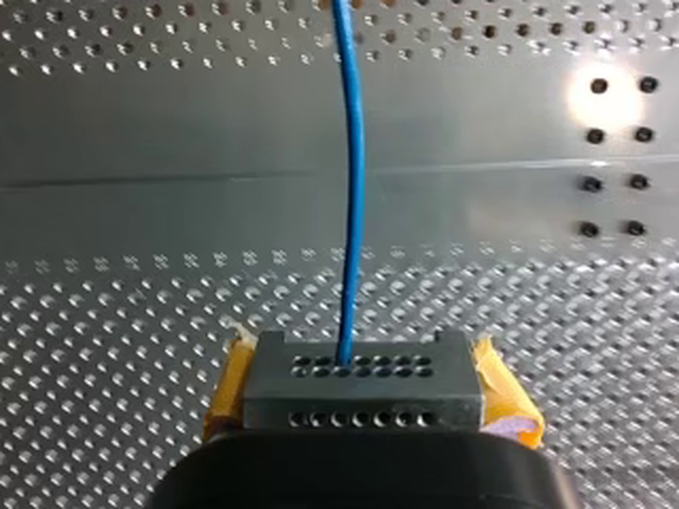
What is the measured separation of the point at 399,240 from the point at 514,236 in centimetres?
7.6

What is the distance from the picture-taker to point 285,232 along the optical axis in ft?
1.397

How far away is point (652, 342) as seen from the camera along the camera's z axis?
17.43 inches

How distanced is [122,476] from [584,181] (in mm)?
391

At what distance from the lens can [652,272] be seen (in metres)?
0.429

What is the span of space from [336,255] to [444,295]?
80 millimetres

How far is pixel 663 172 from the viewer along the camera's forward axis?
0.411m

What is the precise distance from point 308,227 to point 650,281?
0.767 ft

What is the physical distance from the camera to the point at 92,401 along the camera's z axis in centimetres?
46.4

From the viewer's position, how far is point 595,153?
0.408 m

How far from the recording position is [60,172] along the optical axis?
418mm

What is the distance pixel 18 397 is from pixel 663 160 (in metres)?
0.470

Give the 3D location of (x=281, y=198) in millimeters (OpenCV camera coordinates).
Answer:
(-38, -37, 420)

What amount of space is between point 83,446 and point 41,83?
0.841 feet

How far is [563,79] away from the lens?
1.300 feet

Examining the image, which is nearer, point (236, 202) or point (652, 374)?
point (236, 202)

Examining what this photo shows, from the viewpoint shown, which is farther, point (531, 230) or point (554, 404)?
point (554, 404)

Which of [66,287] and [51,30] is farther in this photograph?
[66,287]

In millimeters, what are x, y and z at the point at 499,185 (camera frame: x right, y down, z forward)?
(104, -45, 415)

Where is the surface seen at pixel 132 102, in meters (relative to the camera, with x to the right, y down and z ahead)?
(-0.129, -0.094, 0.405)

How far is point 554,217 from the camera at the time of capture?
1.378 feet
